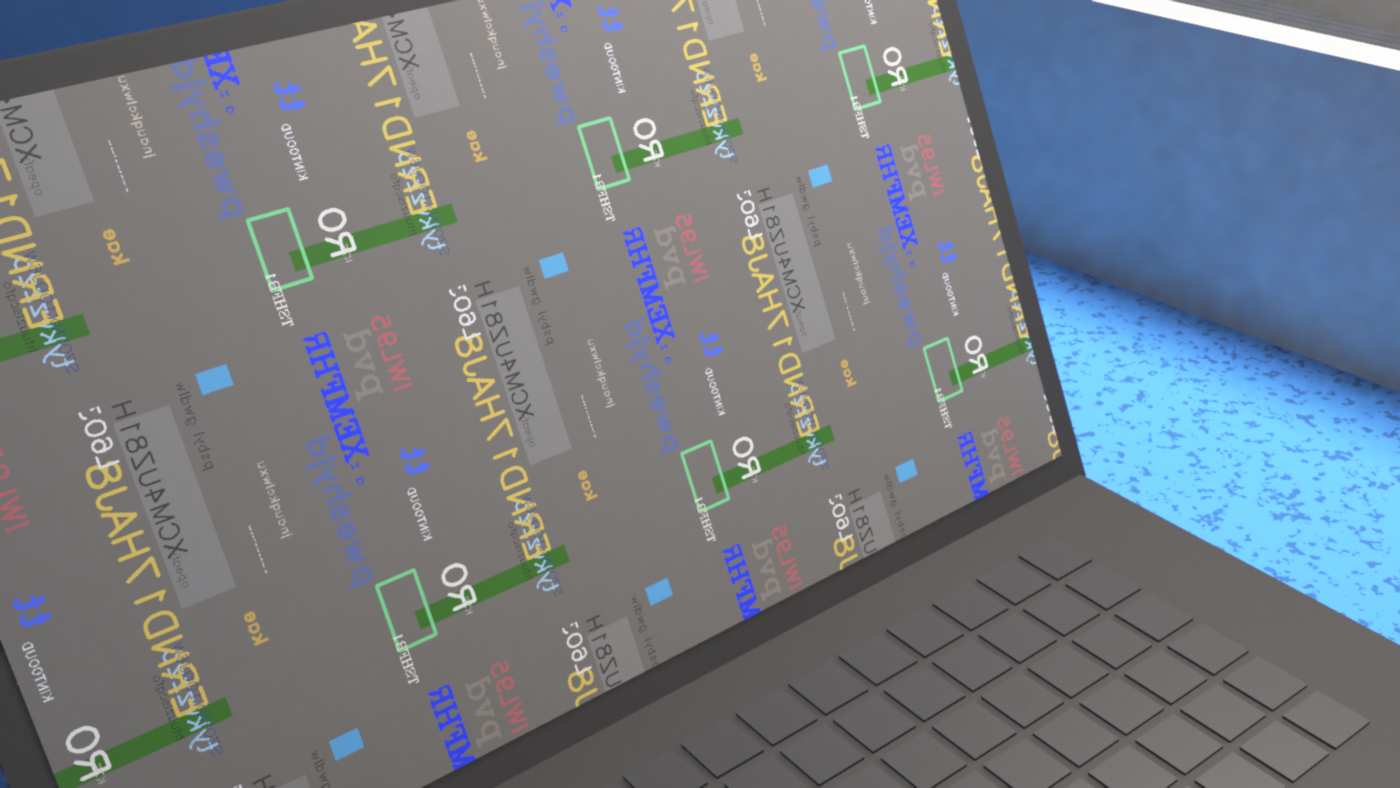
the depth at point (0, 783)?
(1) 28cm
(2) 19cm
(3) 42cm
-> 3
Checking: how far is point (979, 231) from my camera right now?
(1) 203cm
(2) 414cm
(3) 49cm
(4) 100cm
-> 3
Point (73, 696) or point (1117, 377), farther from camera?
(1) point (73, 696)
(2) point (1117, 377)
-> 2
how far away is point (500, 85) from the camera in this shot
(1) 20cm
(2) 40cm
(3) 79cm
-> 2
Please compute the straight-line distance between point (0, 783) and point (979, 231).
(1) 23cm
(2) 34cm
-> 2
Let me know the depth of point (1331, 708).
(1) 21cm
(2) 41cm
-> 2
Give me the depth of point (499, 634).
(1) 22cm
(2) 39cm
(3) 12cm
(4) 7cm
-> 2
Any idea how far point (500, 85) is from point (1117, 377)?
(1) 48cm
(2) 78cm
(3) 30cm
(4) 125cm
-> 3
